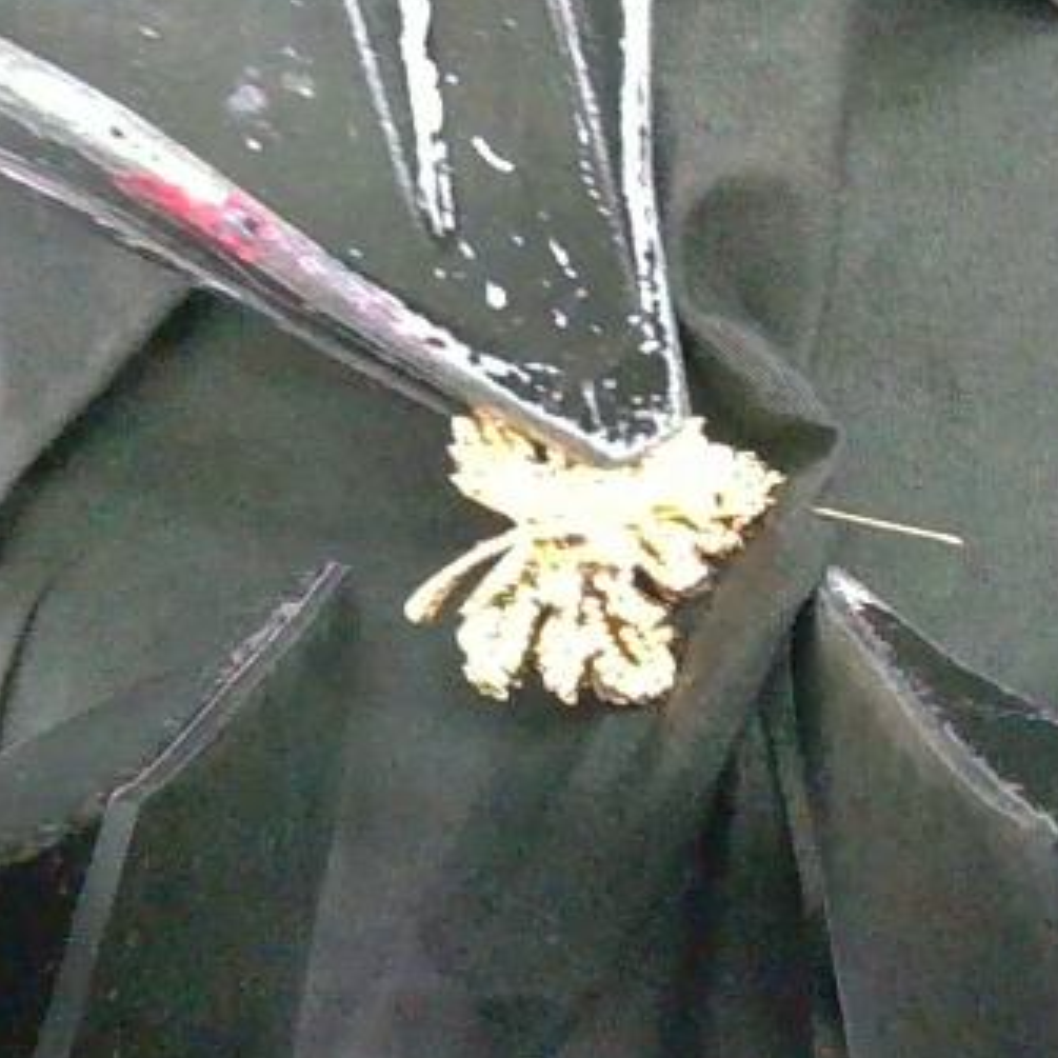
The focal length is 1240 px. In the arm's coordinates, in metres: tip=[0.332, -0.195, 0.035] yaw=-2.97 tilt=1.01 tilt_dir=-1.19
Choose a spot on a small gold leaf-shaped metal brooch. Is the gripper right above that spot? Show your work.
Small gold leaf-shaped metal brooch: at (611, 547)
Going straight down, the gripper lands at: (567, 599)
Offset right in the image ~ 0.012 m
Offset up in the image ~ 0.006 m
Image right, in the arm's axes = (cos(yaw), sin(yaw)) = (cos(-2.97), sin(-2.97)) = (-0.985, -0.171)
Image up, in the arm's axes = (-sin(yaw), cos(yaw)) = (0.171, -0.985)
Move = offset right * image right + offset up * image up = 0.012 * (-0.985, -0.171) + 0.006 * (0.171, -0.985) = (-0.011, -0.008) m
Target = tip + move = (0.332, -0.195) + (-0.011, -0.008) = (0.321, -0.203) m
Length of the move = sqrt((-0.011)**2 + (-0.008)**2) = 0.014 m
Lined up (within 0.02 m)? 0.014 < 0.02, so yes
